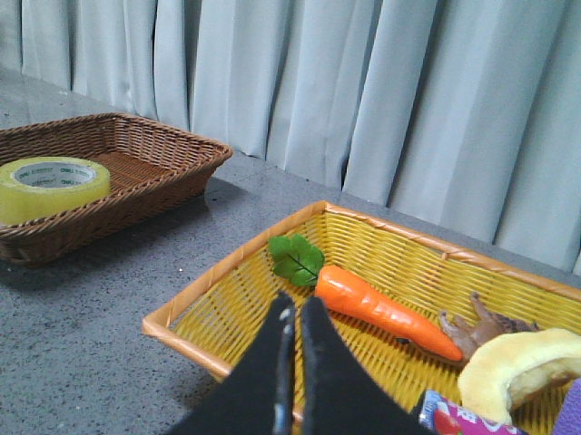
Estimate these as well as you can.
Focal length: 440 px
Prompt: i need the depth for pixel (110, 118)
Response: 69.4 centimeters

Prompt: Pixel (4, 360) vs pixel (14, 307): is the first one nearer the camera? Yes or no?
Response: yes

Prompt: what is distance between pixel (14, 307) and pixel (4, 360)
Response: 6.1 centimeters

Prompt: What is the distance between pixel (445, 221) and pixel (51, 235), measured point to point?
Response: 51.8 centimeters

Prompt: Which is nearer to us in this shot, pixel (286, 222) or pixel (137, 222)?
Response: pixel (286, 222)

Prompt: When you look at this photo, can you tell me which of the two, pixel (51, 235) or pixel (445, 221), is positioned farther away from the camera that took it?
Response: pixel (445, 221)

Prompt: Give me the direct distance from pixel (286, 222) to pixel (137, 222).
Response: 19.1 centimeters

